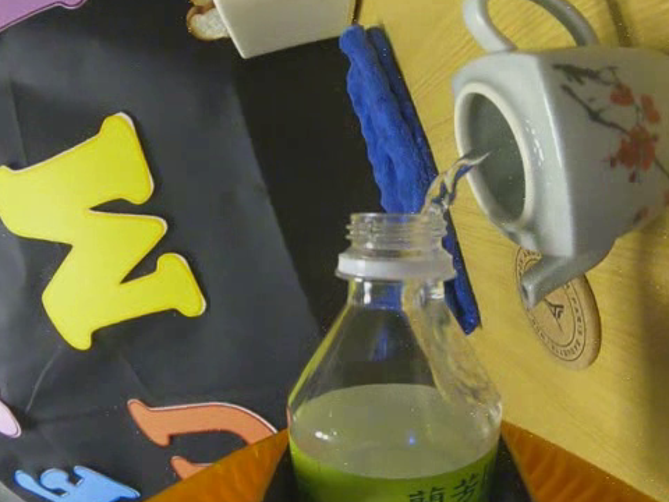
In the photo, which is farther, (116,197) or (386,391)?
(116,197)

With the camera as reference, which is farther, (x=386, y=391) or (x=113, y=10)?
(x=113, y=10)

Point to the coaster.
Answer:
(565, 322)

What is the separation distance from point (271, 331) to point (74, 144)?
43.1 centimetres

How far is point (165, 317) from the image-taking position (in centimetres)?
62.4

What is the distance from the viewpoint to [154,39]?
0.53 m

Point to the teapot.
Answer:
(597, 140)

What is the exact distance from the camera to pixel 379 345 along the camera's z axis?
0.10m

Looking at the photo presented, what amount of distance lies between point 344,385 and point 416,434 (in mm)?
22

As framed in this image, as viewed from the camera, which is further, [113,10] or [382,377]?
[113,10]

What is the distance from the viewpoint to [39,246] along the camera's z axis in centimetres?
58.9

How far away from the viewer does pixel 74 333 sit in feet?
2.05

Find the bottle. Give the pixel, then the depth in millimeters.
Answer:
(395, 463), 89 millimeters

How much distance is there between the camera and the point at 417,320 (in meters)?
0.10

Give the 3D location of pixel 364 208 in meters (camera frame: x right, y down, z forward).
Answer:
(0.040, -0.065, 0.592)

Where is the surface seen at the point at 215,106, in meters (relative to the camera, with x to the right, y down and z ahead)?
(-0.166, -0.220, 0.557)

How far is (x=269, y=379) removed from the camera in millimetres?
651

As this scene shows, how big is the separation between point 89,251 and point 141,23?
0.39m

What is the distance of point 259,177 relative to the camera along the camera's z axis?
1.901ft

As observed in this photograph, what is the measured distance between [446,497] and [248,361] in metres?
0.59
